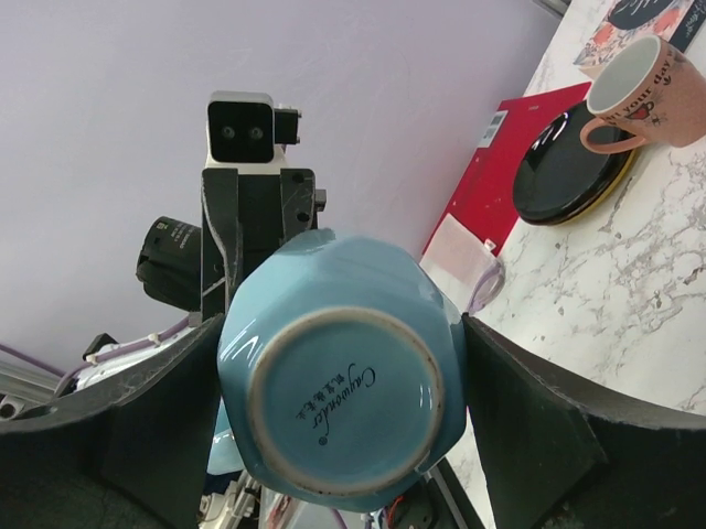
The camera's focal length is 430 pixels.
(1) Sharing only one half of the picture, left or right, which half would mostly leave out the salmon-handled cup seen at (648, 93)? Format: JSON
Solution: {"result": "left"}
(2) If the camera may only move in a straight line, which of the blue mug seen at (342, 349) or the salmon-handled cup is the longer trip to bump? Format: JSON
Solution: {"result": "the salmon-handled cup"}
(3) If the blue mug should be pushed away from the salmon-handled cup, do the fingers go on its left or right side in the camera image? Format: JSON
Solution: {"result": "right"}
